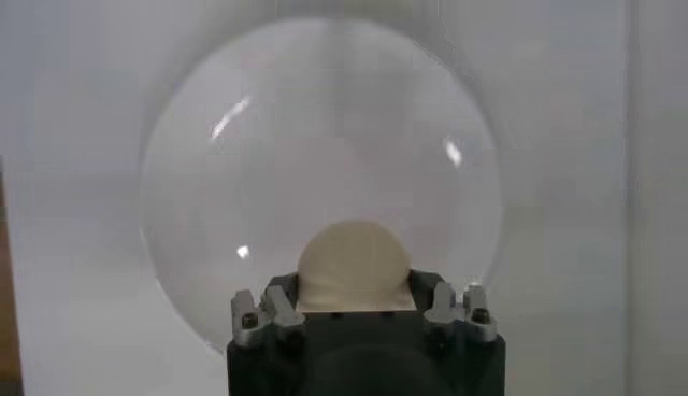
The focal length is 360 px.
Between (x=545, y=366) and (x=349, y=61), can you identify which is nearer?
(x=349, y=61)

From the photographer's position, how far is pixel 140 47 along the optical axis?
30.3cm

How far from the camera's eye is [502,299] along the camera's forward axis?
360 millimetres

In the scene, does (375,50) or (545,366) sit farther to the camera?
(545,366)

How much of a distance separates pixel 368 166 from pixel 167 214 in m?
0.179

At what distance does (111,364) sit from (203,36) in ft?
0.985

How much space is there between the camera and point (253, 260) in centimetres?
31.9

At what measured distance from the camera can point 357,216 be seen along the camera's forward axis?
33.3 cm

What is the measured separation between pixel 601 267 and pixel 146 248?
1.461 feet

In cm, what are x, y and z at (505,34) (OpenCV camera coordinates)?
(15.8, -16.8, 34.8)

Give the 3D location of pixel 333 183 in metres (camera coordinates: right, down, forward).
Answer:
(-0.012, -0.019, 0.328)

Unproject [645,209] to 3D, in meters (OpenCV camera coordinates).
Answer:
(0.324, 0.005, 0.379)

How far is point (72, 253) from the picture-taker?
302 mm

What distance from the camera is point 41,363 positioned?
0.301 meters

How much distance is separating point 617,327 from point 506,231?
0.559 ft

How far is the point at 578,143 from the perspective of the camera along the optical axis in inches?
14.37

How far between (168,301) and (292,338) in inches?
7.67

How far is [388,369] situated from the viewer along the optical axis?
128mm

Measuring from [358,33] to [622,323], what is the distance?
40.8 cm

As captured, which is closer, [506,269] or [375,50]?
[375,50]

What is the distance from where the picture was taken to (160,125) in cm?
28.5
